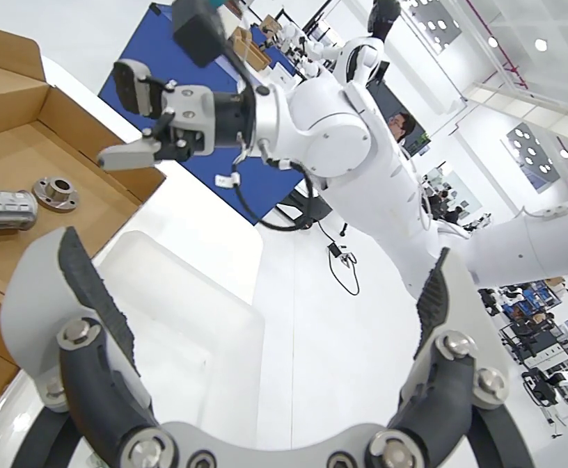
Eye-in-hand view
If you stretched a string from the point at [535, 85] straight to the point at [381, 408], how long would it be?
Answer:
23.8 feet
The point at [298, 303] closer than the point at [96, 189]? Reply YES or NO.
Answer:
NO
Report the depth difference of the point at [535, 85] with respect to the point at [357, 197].
Answer:
19.5 feet
